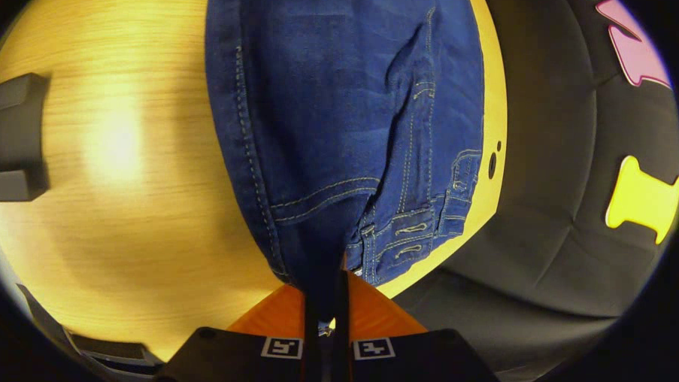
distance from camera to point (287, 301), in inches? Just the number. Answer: 3.7
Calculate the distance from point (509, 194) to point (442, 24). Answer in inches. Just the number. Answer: 19.5
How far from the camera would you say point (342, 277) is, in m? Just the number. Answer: 0.120
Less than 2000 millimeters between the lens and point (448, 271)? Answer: Yes.
